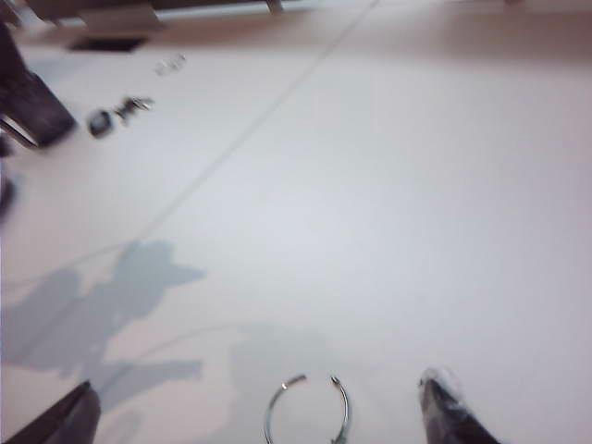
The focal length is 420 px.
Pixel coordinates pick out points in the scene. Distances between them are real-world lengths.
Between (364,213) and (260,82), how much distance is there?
31.5 centimetres

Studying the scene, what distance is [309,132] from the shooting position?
0.465m

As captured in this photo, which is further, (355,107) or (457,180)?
(355,107)

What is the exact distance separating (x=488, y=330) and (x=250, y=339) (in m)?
0.163

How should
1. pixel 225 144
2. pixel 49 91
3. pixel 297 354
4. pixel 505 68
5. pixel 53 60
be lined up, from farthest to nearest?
pixel 53 60 > pixel 49 91 > pixel 225 144 > pixel 505 68 > pixel 297 354

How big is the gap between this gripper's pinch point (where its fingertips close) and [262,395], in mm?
202

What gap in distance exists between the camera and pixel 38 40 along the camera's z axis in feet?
4.223

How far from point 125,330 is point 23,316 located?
0.471 feet

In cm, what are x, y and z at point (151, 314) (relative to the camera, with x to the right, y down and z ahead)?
(-13.0, 8.1, 36.6)

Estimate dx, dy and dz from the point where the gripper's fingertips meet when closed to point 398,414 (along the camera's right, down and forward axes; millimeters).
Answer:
(65, 75, 148)

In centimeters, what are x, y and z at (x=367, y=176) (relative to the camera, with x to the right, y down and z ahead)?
(6.1, -4.1, 38.6)

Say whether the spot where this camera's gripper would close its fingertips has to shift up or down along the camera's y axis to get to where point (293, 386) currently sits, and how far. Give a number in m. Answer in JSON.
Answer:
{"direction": "down", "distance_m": 0.071}

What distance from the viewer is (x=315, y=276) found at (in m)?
0.331

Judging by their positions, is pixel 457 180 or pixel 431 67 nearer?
pixel 457 180

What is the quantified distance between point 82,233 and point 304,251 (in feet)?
0.957

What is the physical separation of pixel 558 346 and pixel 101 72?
0.913m

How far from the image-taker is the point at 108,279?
1.370 feet

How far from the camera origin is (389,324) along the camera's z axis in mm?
282

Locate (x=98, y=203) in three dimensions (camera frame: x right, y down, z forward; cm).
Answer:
(-25.2, -2.2, 52.5)

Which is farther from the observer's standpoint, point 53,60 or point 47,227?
point 53,60

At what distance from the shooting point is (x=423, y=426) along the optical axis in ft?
0.281

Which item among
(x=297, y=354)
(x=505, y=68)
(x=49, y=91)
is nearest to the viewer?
(x=297, y=354)

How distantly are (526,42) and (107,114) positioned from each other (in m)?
0.611

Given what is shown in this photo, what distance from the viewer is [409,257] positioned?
312 mm

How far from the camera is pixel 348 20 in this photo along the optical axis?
2.015ft

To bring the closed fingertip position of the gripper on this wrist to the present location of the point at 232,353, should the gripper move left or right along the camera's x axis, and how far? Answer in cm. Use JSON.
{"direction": "left", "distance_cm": 4.1}

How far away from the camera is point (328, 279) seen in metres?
0.324
